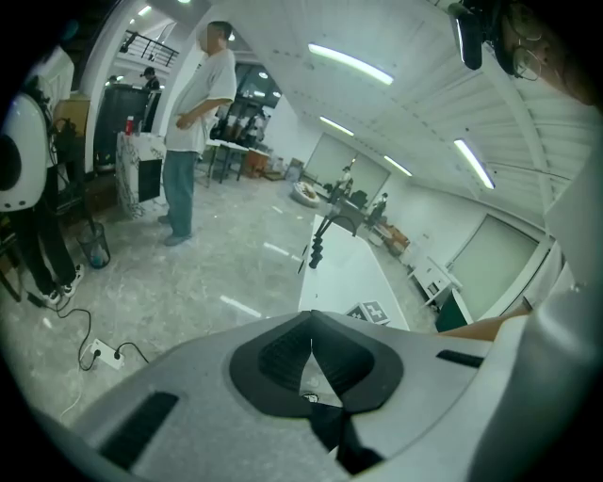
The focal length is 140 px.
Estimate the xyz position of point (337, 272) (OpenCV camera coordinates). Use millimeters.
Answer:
(374, 361, 1642)

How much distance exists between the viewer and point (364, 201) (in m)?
3.61

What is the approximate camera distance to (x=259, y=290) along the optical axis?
3.747 feet

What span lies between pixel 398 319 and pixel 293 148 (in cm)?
582.8

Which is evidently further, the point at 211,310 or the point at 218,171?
the point at 218,171

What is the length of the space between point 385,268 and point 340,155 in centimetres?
416.7

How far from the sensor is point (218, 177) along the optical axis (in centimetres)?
270.1

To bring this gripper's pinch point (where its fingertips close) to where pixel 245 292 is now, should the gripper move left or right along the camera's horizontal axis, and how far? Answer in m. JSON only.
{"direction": "left", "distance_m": 0.494}

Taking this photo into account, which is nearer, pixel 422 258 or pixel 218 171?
pixel 218 171

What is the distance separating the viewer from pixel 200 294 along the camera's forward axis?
857mm

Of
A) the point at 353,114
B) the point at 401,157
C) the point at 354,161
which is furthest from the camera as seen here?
the point at 354,161

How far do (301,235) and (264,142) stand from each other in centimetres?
489.0

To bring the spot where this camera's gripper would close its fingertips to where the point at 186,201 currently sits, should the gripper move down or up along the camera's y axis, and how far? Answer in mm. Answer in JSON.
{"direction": "up", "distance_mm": 378}

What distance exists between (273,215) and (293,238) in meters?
0.66

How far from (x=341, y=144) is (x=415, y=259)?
4.56 m

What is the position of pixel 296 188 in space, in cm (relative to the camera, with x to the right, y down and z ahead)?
(-25.9, -143.1, 369.2)

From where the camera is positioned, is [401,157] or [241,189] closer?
[241,189]

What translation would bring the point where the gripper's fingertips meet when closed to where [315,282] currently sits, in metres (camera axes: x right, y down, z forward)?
(0.038, 0.152, 0.588)

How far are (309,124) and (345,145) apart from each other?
5.024 ft

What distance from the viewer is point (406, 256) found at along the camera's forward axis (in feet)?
12.72

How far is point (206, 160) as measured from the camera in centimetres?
228.0

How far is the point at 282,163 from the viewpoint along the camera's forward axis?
16.540 ft

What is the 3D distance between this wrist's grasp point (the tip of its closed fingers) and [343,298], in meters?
1.36

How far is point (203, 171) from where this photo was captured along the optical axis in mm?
1941

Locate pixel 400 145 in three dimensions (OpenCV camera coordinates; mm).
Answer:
(2646, -2704, 3111)

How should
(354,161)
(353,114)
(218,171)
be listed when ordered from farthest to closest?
(354,161), (353,114), (218,171)

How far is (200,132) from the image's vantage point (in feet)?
2.29
